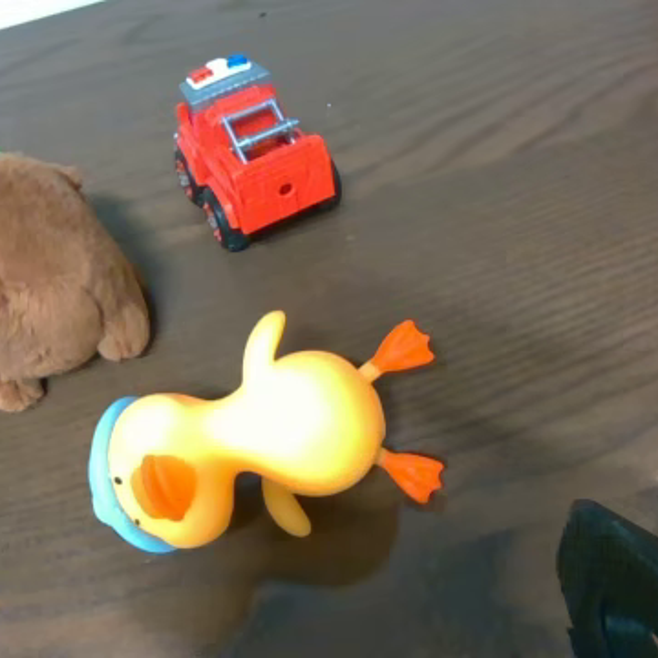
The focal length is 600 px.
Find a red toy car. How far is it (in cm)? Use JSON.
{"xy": [254, 167], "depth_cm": 25.8}
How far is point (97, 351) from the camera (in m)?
0.265
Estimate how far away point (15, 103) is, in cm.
43.8
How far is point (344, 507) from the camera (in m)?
0.215
